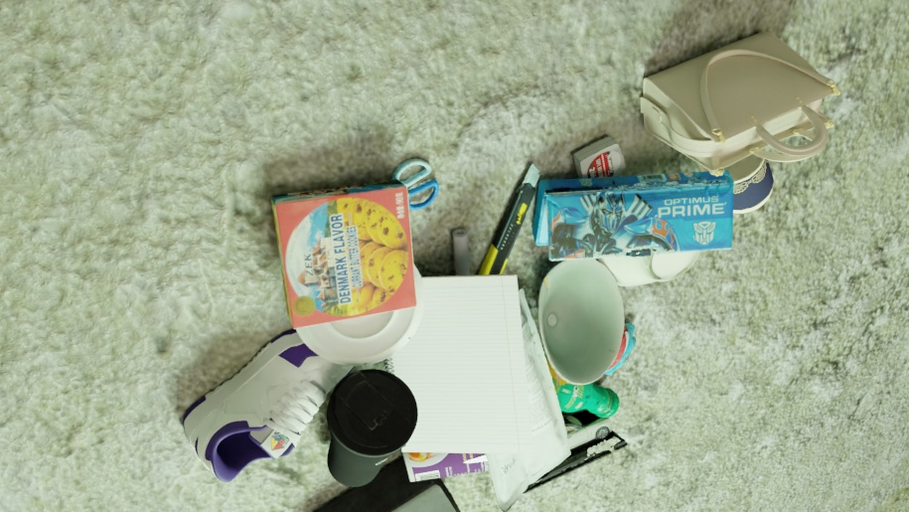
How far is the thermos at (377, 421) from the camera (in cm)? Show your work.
Edges: (367, 369), (367, 484)
Actual size across the view ≈ 14.4 cm
Size in pixels = 484 - 369 = 115 px
Focal length ≈ 910 px
Distance from the camera = focal length × actual size / size in pixels = 910 × 14.4 / 115 = 113.9 cm
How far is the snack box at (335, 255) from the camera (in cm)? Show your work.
Edges: (281, 262), (411, 244)
Actual size across the view ≈ 14.4 cm
Size in pixels = √((411 - 281)² + (262 - 244)²) = 131 px
Distance from the camera = focal length × actual size / size in pixels = 910 × 14.4 / 131 = 100.0 cm
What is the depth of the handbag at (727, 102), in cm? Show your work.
Edges: (640, 92), (839, 92)
Actual size across the view ≈ 23.1 cm
Size in pixels = 839 - 640 = 199 px
Distance from the camera = focal length × actual size / size in pixels = 910 × 23.1 / 199 = 105.6 cm
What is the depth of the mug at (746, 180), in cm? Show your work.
Edges: (749, 154), (749, 213)
Actual size across the view ≈ 7.7 cm
Size in pixels = 213 - 154 = 59 px
Distance from the camera = focal length × actual size / size in pixels = 910 × 7.7 / 59 = 118.8 cm
